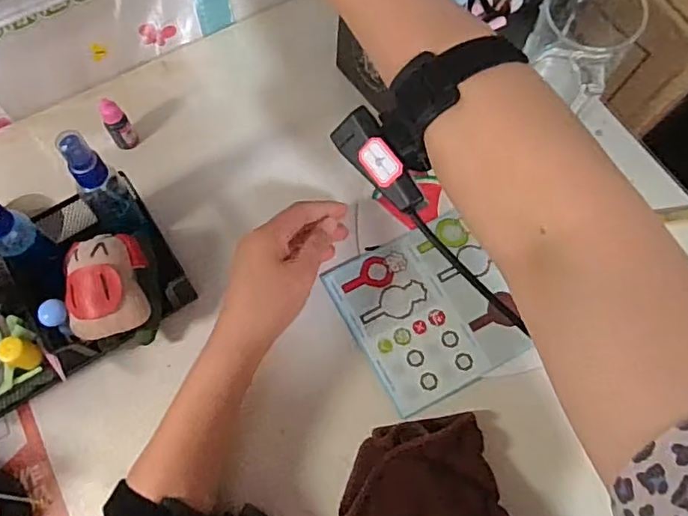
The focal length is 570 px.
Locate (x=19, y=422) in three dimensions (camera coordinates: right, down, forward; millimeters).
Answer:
(-241, 122, 403)

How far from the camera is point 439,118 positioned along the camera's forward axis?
0.302 meters

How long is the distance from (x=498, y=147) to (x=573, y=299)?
77 millimetres

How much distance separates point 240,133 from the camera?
509mm

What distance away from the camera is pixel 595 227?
0.257 m

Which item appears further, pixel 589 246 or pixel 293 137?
pixel 293 137

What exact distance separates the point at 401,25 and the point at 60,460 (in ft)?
1.207

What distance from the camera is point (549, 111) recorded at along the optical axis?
0.278 metres

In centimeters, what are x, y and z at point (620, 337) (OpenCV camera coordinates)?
(11.2, 3.2, 24.1)

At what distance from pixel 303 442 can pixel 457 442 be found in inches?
4.32

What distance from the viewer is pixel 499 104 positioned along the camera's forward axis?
275 millimetres

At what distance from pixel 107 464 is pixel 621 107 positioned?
51.1 centimetres

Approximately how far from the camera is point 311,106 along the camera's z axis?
0.515 meters

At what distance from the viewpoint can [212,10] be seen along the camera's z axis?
1.686 ft

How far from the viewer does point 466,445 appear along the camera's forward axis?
0.393 m

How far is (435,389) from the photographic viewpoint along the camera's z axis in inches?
16.64

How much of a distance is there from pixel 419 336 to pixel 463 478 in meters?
0.105

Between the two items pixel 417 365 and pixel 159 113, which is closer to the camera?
pixel 417 365

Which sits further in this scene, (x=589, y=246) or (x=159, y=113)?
(x=159, y=113)

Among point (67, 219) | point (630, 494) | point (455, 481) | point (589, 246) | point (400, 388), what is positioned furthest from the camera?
point (67, 219)

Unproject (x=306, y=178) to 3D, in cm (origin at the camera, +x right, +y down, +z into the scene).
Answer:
(-3.4, -6.9, 49.0)

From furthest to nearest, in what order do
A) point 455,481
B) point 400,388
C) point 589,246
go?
point 400,388
point 455,481
point 589,246

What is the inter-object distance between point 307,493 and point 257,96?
0.343 metres
